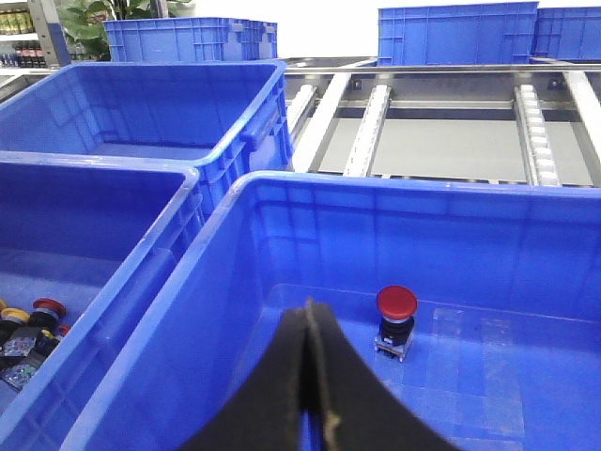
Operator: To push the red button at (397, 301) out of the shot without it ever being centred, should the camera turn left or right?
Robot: left
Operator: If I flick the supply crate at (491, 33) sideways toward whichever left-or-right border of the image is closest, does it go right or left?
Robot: right
